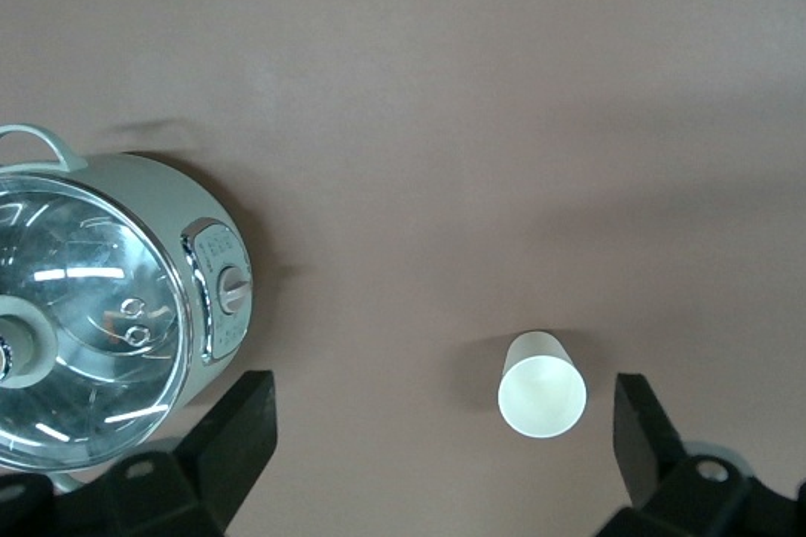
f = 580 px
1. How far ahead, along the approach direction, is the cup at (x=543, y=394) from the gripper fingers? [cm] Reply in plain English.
Moving straight along its axis, the tool tip reaches the level of the cup at (x=543, y=394) after 34.6cm.
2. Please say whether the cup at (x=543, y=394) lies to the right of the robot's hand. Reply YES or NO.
YES.
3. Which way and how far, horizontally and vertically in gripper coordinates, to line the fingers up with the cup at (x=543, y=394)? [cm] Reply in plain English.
The in-plane displacement from the gripper axis to the cup at (x=543, y=394) amounts to 6.7cm right and 15.8cm down.
